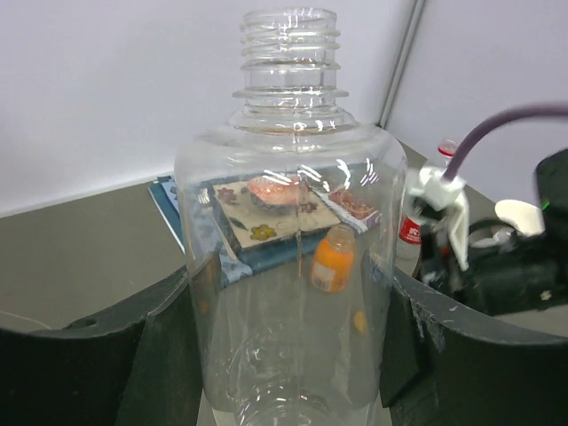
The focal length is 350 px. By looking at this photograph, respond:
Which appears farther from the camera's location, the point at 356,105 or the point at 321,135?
the point at 356,105

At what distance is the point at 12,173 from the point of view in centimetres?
59.9

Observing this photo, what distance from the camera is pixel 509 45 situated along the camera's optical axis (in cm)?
71.9

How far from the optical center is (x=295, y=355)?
0.09 metres

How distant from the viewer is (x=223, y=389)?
0.10 metres

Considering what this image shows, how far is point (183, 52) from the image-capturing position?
0.64 m

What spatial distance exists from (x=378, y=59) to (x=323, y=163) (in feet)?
3.12

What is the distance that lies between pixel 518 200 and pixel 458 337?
893 mm

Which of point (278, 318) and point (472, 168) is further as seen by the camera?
point (472, 168)

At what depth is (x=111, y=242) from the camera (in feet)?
1.91

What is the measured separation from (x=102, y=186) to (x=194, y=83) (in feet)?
0.91

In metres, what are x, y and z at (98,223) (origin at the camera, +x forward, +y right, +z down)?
(0.614, -0.338, 0.017)

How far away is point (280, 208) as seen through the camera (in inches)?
2.99

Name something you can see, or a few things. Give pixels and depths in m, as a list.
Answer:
- bottle (292, 223): 0.077 m

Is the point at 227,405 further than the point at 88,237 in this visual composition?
No

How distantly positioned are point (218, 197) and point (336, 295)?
0.123ft

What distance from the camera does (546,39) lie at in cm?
66.8

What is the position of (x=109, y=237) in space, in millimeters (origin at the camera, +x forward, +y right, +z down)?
(593, -308, 41)
